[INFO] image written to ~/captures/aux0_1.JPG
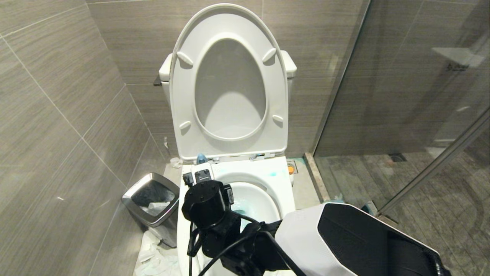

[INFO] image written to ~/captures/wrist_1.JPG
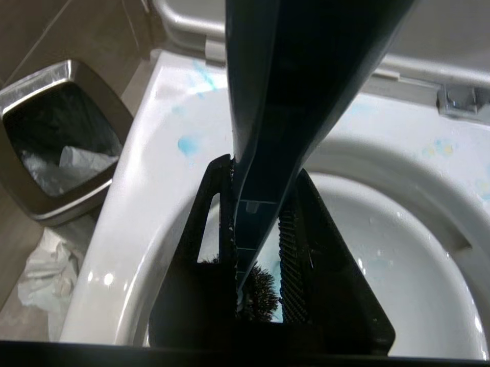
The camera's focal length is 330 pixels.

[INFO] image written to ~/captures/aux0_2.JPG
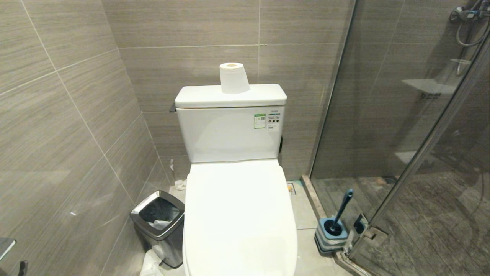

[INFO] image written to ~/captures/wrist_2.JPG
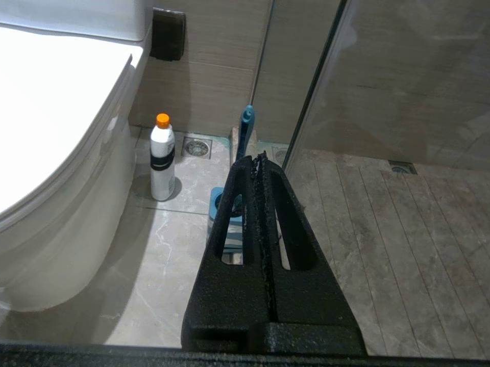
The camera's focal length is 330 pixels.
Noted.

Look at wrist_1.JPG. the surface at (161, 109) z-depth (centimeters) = 28
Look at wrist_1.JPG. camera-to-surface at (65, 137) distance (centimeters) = 50
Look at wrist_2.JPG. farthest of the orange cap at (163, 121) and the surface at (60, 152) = orange cap at (163, 121)
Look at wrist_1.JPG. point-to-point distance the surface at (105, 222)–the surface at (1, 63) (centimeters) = 36
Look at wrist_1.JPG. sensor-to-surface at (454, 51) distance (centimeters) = 27
